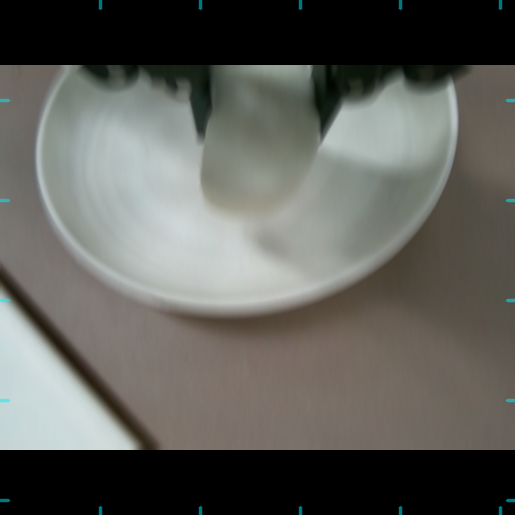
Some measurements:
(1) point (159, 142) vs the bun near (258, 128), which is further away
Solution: point (159, 142)
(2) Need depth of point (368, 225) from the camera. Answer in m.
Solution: around 0.162 meters
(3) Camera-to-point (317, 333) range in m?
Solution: around 0.165 meters
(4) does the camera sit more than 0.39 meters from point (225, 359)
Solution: nope
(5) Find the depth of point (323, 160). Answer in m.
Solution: around 0.178 meters
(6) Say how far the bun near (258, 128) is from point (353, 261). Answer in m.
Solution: around 0.070 meters
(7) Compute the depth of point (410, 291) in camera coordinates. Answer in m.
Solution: around 0.169 meters
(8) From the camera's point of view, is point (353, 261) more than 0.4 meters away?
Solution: nope
